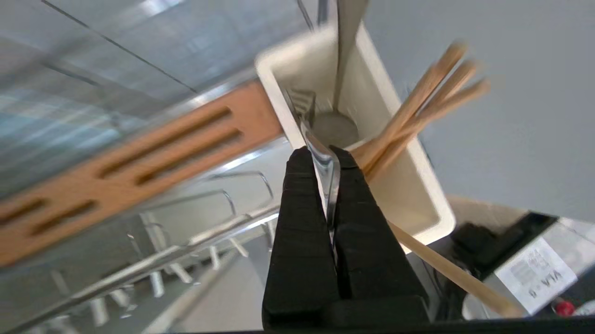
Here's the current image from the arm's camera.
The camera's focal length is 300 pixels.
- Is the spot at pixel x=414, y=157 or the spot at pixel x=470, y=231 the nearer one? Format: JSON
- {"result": "spot at pixel x=414, y=157"}
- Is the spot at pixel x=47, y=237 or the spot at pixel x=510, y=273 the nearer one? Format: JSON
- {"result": "spot at pixel x=47, y=237"}
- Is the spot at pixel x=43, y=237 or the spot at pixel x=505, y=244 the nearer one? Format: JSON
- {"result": "spot at pixel x=43, y=237"}
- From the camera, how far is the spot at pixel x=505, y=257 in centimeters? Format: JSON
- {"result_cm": 51.0}
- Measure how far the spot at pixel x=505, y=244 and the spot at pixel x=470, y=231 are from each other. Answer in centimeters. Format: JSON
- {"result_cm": 13.2}
